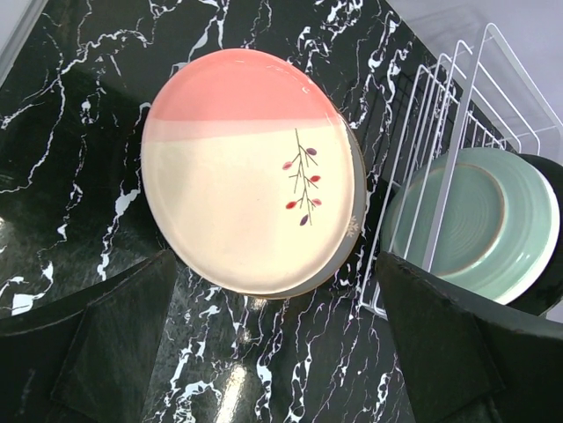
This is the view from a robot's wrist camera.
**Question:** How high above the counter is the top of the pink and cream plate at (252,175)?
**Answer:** 3.1 inches.

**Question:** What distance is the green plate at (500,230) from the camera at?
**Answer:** 13.0 inches.

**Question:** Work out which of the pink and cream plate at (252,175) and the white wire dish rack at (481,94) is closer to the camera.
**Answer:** The pink and cream plate.

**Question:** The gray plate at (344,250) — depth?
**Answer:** 13.7 inches.

